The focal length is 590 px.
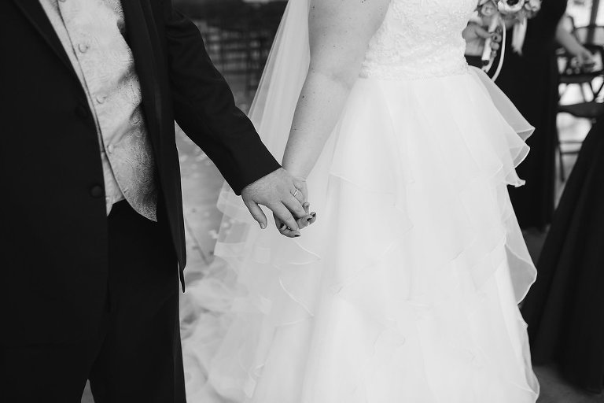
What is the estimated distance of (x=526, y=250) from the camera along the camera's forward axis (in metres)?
2.14

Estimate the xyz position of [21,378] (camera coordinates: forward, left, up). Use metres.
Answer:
(1.30, 0.62, -0.39)

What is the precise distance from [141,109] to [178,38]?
8.8 inches

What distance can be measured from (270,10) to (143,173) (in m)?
8.91

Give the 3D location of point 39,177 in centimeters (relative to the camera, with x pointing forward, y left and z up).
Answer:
(116, 52, 5)

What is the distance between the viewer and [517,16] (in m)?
2.52

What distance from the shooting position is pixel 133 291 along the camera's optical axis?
1.44 m

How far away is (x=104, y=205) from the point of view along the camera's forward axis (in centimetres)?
123

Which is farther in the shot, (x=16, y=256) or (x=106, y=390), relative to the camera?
(x=106, y=390)

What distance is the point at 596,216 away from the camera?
229 centimetres

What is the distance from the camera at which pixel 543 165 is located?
3.79m

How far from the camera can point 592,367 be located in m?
2.29

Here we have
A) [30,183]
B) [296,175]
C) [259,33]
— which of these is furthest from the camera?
[259,33]

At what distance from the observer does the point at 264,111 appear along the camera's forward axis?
2182 millimetres

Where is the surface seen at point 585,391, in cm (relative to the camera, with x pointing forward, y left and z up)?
(234, -113, -75)

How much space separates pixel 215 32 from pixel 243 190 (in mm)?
11242

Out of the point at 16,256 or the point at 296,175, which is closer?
the point at 16,256

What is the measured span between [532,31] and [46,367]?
316cm

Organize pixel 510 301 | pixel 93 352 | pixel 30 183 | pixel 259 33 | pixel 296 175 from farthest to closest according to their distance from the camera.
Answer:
pixel 259 33 → pixel 510 301 → pixel 296 175 → pixel 93 352 → pixel 30 183

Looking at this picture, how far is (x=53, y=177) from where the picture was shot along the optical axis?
1.17m

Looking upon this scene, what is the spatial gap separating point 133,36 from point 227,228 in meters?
1.61

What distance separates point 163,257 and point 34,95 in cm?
53

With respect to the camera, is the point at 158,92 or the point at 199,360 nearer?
the point at 158,92
